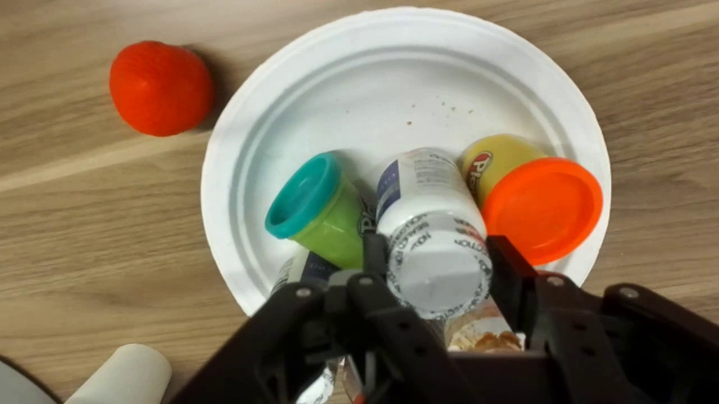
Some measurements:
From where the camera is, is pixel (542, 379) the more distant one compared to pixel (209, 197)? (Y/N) N
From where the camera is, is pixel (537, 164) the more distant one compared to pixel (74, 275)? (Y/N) N
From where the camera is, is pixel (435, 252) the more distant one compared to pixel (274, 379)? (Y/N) Y
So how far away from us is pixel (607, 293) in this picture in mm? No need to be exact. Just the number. 122
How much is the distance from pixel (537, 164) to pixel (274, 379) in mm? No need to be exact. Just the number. 135
